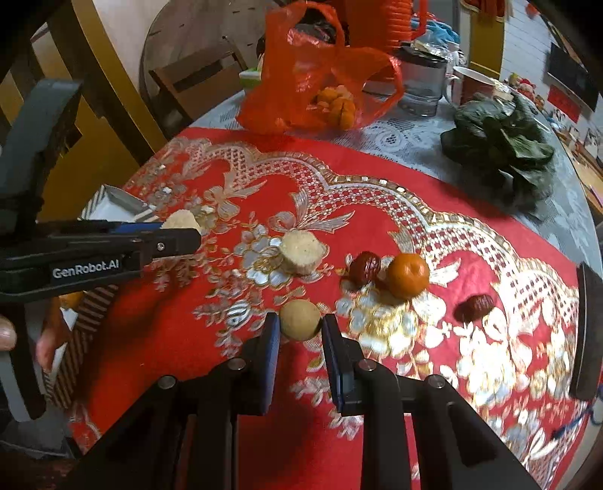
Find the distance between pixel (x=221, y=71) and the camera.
Approx. 65.3 cm
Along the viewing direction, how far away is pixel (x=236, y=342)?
Approx. 16.9 cm
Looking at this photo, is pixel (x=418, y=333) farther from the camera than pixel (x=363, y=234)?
No
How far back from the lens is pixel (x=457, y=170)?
Approx. 21.7 cm
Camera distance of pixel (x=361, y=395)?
Approx. 6.7 cm
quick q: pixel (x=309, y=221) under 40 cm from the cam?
Yes
